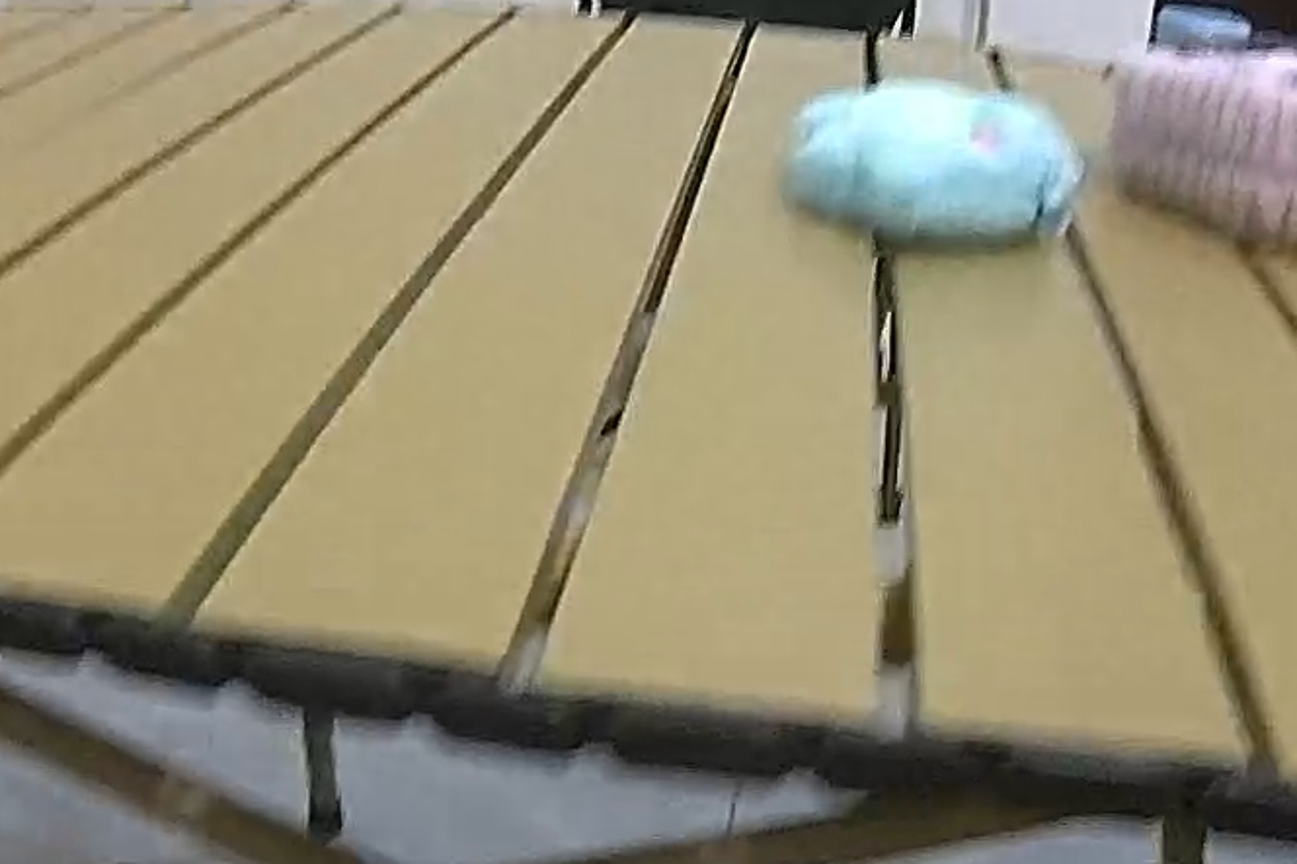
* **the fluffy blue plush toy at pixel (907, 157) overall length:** 8.8cm
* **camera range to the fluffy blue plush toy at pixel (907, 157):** 40.0cm
